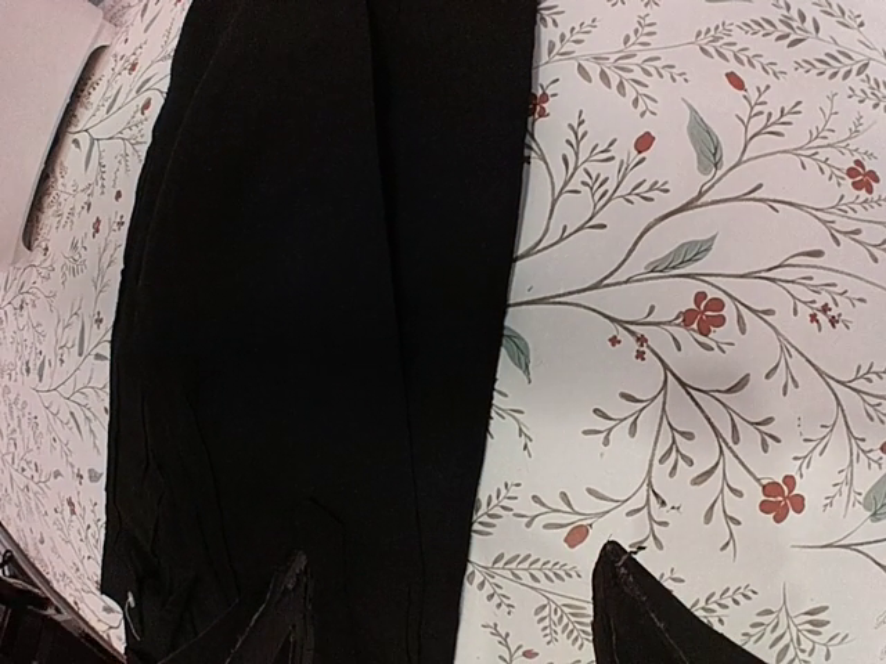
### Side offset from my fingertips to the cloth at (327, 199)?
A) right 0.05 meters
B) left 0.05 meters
B

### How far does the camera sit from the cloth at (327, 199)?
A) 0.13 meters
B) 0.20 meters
B

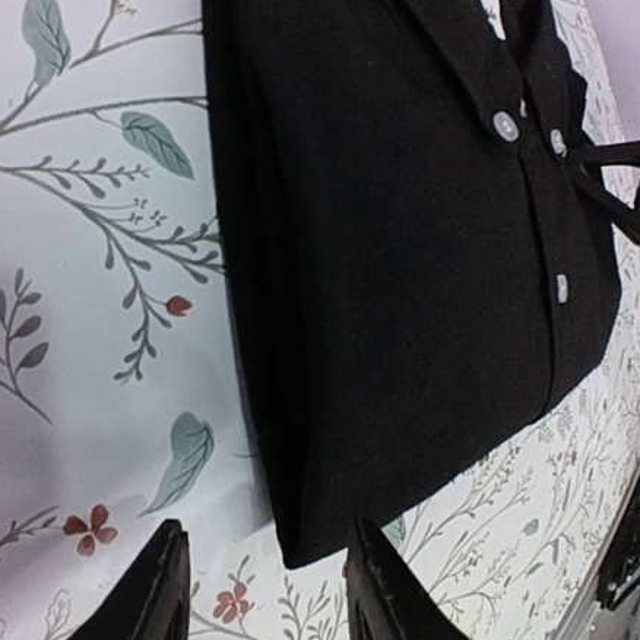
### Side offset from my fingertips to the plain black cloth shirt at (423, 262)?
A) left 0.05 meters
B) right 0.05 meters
B

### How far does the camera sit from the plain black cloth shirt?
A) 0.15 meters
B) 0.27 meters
A

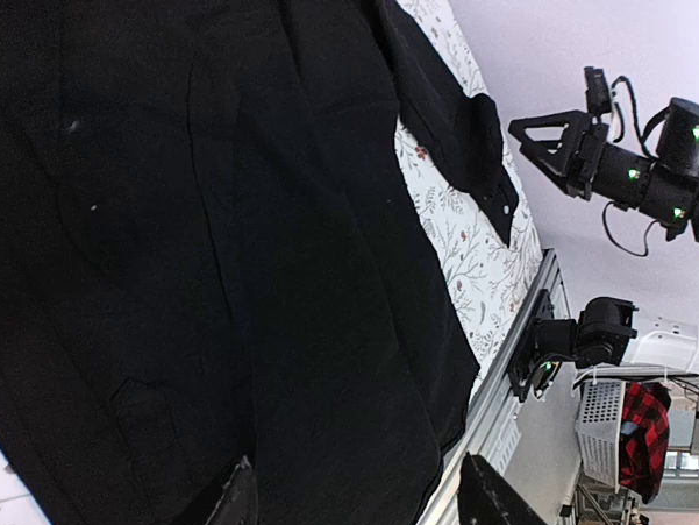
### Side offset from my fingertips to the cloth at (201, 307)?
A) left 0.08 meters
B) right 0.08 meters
A

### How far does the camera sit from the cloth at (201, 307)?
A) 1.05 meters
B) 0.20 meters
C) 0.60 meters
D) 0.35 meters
B

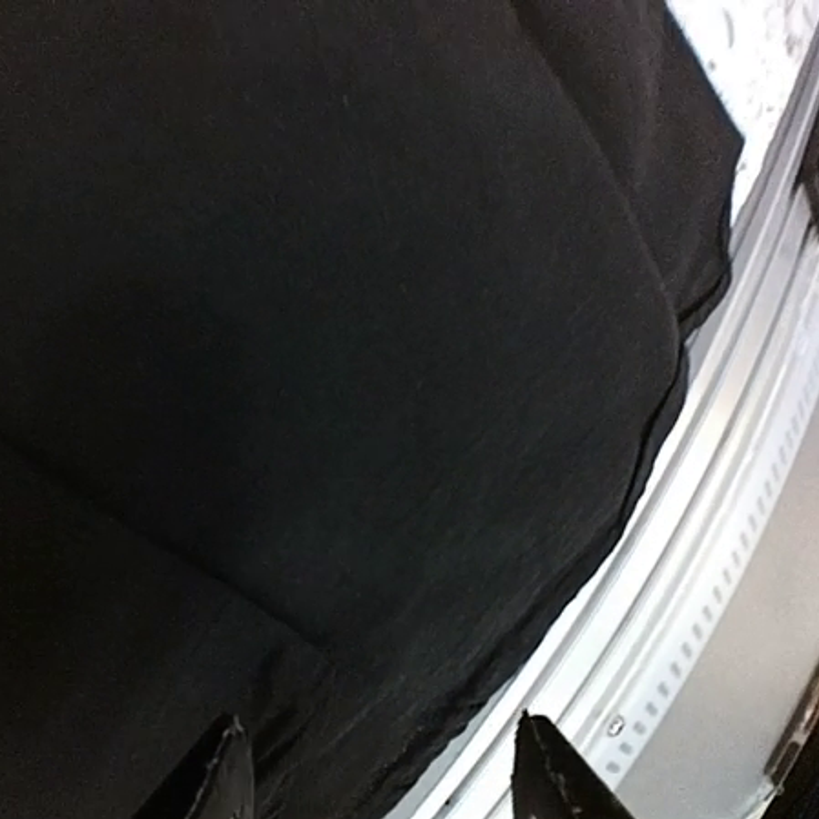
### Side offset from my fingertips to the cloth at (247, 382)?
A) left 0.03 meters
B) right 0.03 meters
A

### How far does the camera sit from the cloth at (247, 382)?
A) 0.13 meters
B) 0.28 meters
A

